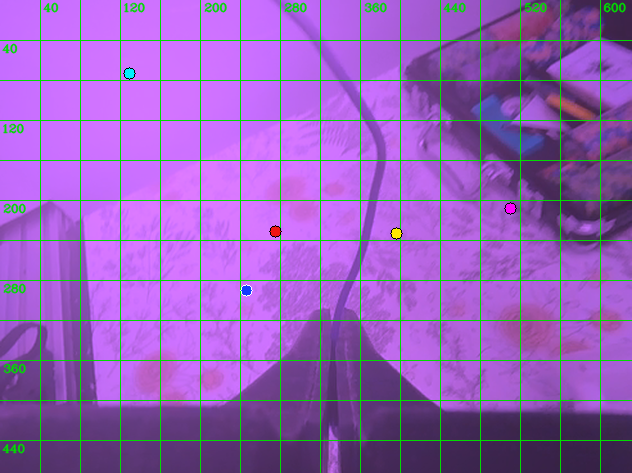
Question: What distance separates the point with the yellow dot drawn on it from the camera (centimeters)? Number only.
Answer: 45.6

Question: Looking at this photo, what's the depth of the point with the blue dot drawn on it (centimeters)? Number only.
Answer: 46.3

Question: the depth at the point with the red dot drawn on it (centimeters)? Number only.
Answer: 50.2

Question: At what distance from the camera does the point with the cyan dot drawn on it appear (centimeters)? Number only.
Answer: 57.5

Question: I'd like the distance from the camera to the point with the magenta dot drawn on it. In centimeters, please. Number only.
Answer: 43.6

